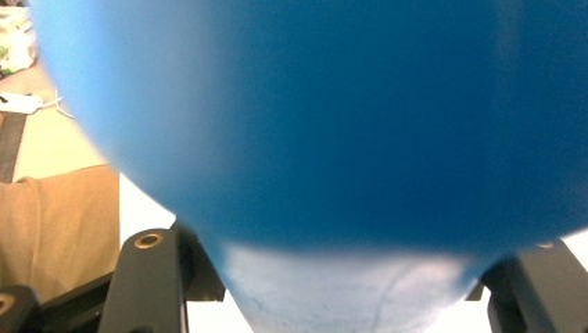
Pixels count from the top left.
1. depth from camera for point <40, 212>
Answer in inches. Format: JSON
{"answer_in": 12.7}
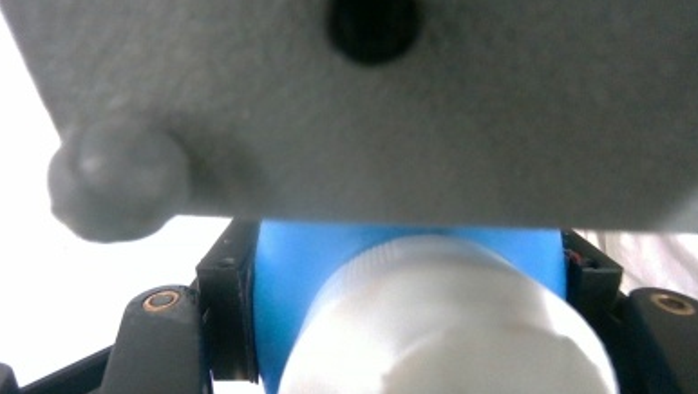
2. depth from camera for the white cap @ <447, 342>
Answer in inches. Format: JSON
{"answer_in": 1.9}
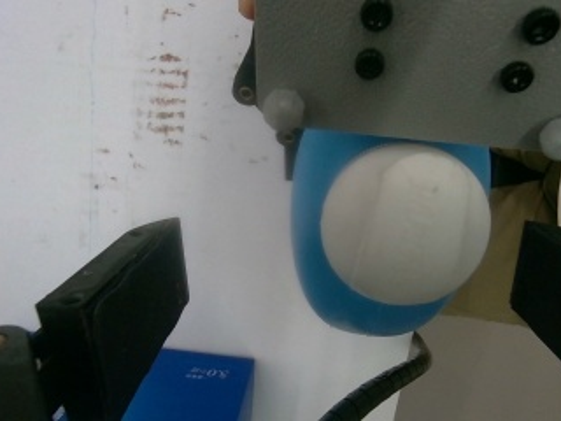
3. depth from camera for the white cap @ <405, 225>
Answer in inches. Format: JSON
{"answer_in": 3.3}
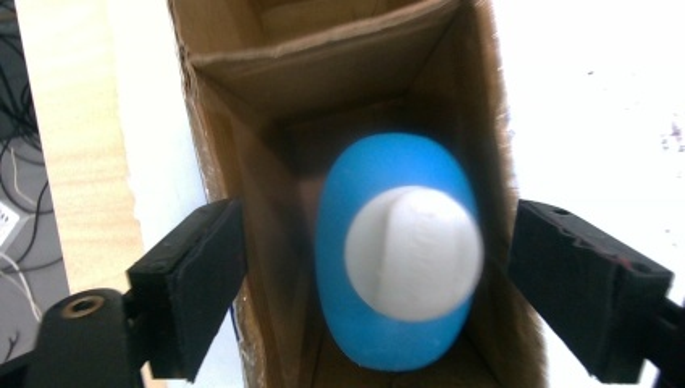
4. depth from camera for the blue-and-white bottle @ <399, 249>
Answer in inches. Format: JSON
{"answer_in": 3.9}
